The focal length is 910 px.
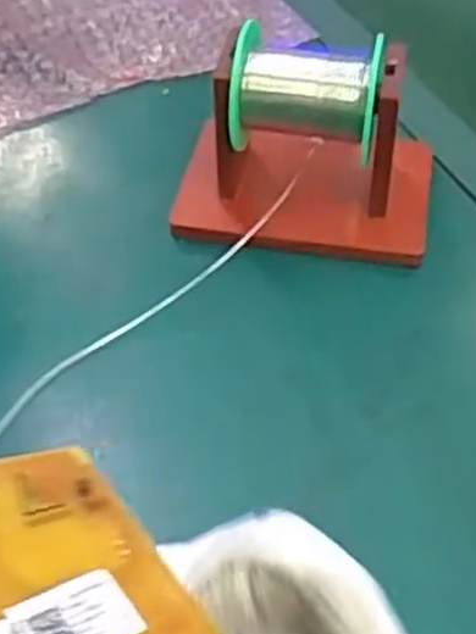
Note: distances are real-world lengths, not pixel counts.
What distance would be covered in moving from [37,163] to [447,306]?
26.1cm

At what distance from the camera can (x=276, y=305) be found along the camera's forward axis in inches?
18.37

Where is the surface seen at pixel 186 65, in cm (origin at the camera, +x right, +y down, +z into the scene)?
(-3.5, -17.0, 60.9)

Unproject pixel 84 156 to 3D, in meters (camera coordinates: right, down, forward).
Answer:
(-0.092, -0.098, 0.557)

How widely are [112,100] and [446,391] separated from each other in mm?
299

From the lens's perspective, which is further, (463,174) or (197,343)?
(463,174)

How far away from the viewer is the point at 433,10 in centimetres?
71.2

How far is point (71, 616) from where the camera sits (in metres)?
0.176

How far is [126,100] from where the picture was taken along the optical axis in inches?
23.29

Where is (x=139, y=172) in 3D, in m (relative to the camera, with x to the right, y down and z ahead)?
(-0.058, -0.087, 0.547)

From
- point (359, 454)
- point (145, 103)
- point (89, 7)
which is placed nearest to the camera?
point (359, 454)

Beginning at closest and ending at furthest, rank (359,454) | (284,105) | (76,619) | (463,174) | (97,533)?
(76,619)
(97,533)
(359,454)
(284,105)
(463,174)

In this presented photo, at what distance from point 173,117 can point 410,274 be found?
0.636 feet

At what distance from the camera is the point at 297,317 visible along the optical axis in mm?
462

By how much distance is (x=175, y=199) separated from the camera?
511 millimetres

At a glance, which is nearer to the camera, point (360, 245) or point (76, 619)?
point (76, 619)

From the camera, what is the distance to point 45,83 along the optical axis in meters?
0.603

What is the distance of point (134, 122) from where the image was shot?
57.6cm

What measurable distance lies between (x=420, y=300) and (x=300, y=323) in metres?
0.064

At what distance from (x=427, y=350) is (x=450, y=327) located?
0.064 feet

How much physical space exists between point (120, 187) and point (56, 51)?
14.3cm

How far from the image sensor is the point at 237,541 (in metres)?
0.209

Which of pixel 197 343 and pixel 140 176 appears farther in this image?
pixel 140 176
